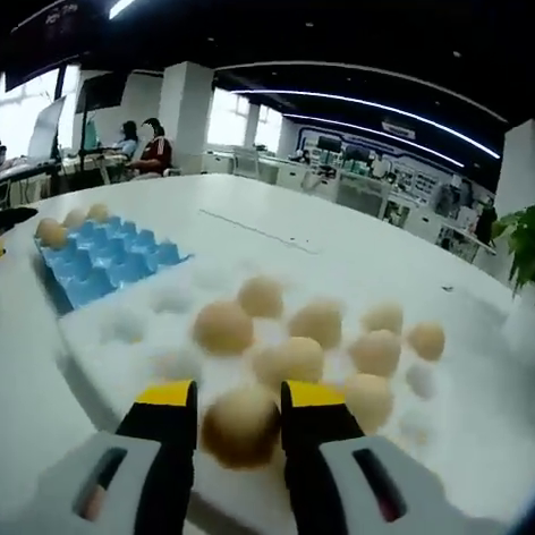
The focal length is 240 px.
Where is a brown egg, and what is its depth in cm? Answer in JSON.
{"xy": [221, 328], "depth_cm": 15.2}
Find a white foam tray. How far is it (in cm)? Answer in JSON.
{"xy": [130, 341], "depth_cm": 14.5}
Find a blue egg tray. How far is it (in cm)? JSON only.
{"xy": [93, 257], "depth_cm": 23.4}
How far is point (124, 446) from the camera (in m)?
0.050
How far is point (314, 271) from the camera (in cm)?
34.7
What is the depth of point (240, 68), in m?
3.391
